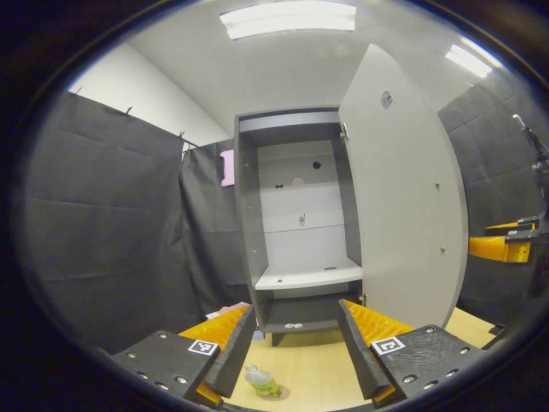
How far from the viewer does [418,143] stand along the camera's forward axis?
20.0 cm

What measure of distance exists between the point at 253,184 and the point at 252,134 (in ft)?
0.755

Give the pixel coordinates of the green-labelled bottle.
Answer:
(262, 381)

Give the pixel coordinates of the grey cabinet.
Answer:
(293, 229)

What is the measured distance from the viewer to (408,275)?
0.251 metres

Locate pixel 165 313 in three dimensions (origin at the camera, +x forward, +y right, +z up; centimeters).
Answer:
(80.6, -71.1, -74.8)

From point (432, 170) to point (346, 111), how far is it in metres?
0.417

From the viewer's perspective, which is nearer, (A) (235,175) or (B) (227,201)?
(A) (235,175)

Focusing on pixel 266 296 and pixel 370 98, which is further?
pixel 266 296

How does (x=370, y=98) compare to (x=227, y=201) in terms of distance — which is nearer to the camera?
(x=370, y=98)

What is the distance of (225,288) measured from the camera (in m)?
1.099

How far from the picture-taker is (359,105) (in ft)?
1.232

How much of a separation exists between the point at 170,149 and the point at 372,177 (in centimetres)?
143.2

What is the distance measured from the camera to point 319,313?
597 mm

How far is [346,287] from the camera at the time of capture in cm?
76.0

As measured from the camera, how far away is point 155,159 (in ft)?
3.544

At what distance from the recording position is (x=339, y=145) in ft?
2.297

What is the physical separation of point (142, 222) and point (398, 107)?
1.273 metres

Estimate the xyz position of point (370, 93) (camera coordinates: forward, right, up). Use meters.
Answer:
(0.301, 0.212, 0.298)
